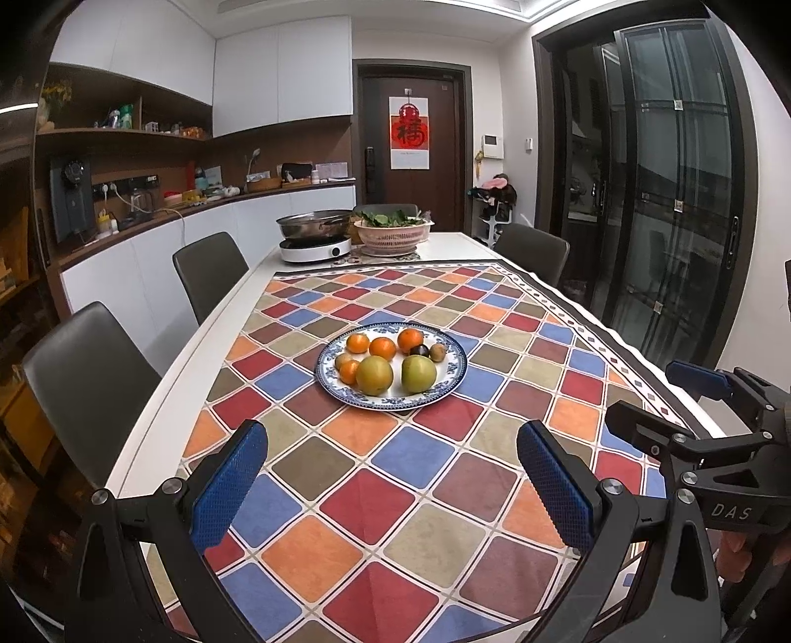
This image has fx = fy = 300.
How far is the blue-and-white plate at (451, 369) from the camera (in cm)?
43.4
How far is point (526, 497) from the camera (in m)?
0.249
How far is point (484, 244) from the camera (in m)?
2.289
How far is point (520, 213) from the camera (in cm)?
207.6
